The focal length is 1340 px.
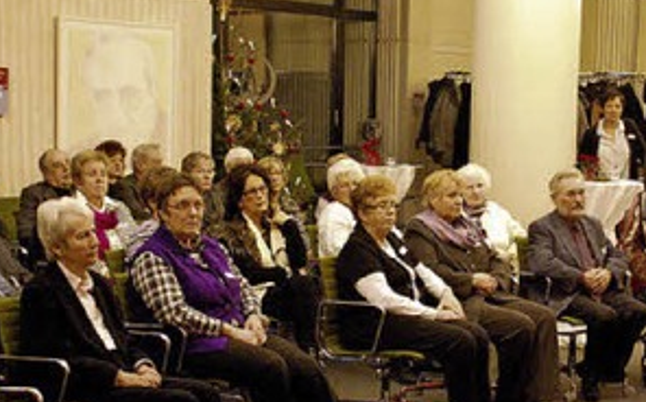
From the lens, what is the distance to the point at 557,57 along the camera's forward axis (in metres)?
9.18

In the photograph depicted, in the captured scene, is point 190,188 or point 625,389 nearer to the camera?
point 190,188

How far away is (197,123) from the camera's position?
35.4 ft

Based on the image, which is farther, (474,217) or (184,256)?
(474,217)

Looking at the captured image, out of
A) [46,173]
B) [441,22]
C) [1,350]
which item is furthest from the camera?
[441,22]

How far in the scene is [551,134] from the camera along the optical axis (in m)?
9.17

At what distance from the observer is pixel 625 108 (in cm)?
1374

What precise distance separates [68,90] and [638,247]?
14.1 feet

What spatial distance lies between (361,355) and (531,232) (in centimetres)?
161

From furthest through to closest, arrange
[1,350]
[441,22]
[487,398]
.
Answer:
[441,22] > [487,398] > [1,350]

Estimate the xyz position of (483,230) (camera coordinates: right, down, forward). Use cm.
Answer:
(89, 16, 743)

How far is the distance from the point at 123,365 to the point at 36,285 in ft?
1.43

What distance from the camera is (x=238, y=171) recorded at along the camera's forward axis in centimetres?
719

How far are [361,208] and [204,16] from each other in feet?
15.3

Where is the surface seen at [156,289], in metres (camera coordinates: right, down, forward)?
(-0.68, 0.36, 5.60)

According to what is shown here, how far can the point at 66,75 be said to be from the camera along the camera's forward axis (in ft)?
32.2

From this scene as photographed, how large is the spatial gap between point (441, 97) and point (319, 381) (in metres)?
8.89

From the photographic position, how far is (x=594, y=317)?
722 centimetres

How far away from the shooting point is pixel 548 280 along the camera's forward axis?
24.0ft

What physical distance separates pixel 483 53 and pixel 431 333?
3489 mm

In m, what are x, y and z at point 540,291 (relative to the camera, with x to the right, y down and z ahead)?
(1.20, 0.50, 7.38)

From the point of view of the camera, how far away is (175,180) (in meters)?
5.70

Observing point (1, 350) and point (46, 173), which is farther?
point (46, 173)
